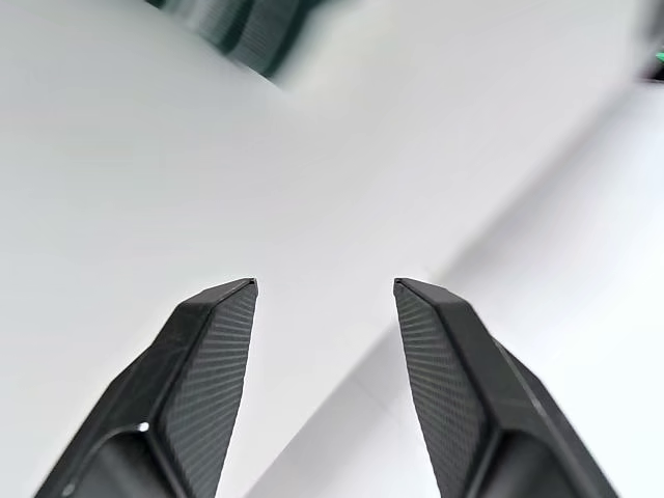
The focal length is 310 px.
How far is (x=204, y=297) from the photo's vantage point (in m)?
0.077

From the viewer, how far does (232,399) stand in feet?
0.270

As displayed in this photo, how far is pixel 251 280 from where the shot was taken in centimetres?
9.8

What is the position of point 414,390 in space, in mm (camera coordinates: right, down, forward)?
(23, 33, 85)

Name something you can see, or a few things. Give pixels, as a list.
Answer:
- striped cloth (233, 22)

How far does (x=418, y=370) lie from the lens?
8.1 centimetres

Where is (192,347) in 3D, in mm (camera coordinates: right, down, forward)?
(-27, 16, 62)

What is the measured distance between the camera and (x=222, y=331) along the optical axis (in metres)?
0.073

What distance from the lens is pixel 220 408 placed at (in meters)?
0.073

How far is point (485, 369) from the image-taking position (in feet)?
0.190

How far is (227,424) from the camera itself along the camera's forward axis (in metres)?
0.078

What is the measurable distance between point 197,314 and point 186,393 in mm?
17
